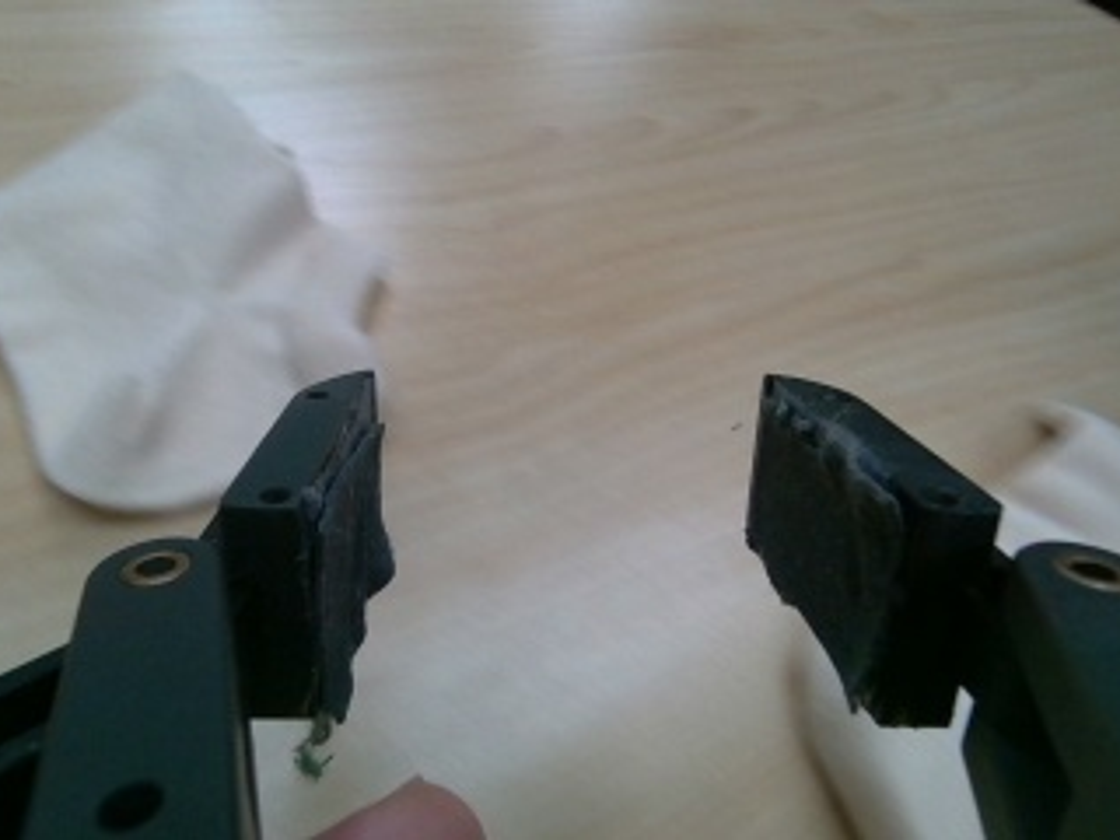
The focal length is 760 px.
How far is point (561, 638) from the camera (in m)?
0.148
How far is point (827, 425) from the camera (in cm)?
8.8
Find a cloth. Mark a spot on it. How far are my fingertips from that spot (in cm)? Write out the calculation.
Where the fingertips would meet: pixel (558, 470), depth ≈ 11.4 cm
Cloth: pixel (155, 274), depth ≈ 17.6 cm
Forward = object depth − fingertip depth = 17.6 − 11.4 = 6.2 cm
Right of the fingertips ≈ -8.8 cm
Down from the fingertips ≈ -4.1 cm
Straight-line distance = √(forward² + right² + down²) = √(6.2² + (-8.8)² + (-4.1)²) = 11.5 cm
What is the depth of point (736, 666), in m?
0.150
